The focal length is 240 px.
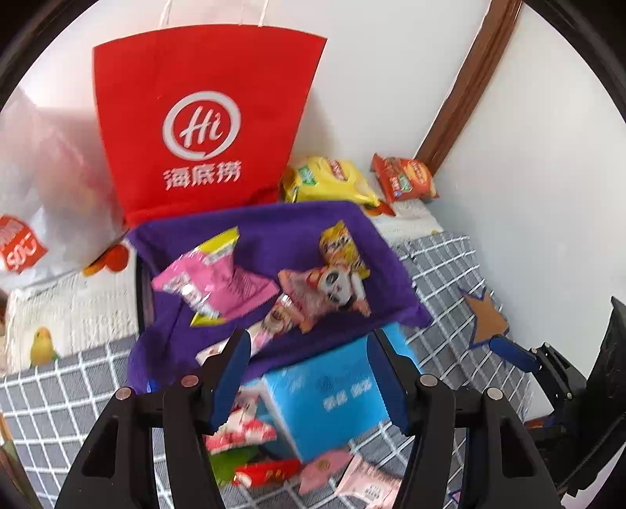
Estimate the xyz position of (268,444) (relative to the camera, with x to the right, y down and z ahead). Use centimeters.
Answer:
(-3.4, 15.2, 17.1)

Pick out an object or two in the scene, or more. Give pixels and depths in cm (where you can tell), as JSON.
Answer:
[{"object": "yellow packet", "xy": [344, 247], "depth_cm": 29.7}, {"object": "purple fabric basket", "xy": [274, 223], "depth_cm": 34.0}, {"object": "red paper bag", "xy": [196, 125], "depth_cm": 19.7}, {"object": "pink packet", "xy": [219, 282], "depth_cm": 21.8}, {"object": "blue box", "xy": [329, 396], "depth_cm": 18.7}, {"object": "white plastic bag", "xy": [47, 196]}]

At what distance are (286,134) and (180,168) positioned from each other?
13.1cm

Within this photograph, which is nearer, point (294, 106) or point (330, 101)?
point (294, 106)

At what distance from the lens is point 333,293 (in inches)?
9.93

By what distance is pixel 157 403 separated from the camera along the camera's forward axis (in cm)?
6.3

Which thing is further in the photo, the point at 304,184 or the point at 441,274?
the point at 441,274

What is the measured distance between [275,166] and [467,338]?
1.314ft

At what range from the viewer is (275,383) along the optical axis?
0.185 m

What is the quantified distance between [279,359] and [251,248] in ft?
0.524

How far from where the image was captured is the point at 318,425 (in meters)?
0.172

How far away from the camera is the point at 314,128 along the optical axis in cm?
40.1

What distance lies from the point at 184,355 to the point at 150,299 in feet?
0.255

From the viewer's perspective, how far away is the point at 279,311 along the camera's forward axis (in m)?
0.262

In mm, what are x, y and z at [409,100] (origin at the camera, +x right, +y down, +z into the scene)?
(230, -390, 410)

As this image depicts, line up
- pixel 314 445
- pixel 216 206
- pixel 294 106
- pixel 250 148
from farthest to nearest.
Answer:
pixel 216 206, pixel 250 148, pixel 294 106, pixel 314 445

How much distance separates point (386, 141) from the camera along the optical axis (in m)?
0.501

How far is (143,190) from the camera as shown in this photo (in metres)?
0.228
